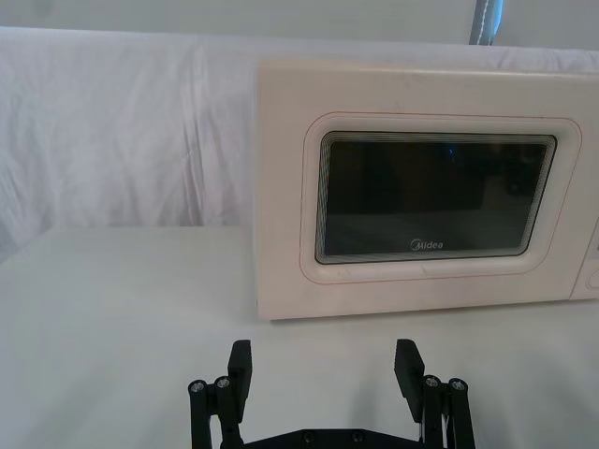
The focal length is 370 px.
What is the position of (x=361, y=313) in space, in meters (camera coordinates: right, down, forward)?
(0.060, 0.090, 0.376)

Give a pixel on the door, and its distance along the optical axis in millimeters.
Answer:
(430, 198), 347 millimeters

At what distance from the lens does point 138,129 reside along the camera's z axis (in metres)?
0.625

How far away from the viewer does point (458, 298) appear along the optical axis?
389mm

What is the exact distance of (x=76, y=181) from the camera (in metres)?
0.643

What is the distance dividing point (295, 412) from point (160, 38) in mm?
581

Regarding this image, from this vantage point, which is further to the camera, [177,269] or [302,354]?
[177,269]

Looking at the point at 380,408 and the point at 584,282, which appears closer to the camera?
the point at 380,408

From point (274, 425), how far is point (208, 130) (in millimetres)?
498

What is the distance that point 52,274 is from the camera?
471mm

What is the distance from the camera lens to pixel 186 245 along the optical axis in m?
0.557

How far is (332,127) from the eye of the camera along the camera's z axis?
0.298 m

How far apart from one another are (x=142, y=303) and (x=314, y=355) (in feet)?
0.683

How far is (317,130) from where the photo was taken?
0.971 ft

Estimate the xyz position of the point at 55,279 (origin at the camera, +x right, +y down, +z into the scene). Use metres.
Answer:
(-0.308, 0.067, 0.459)

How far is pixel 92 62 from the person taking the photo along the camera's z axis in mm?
584

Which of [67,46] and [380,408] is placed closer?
[380,408]

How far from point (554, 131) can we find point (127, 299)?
1.549ft
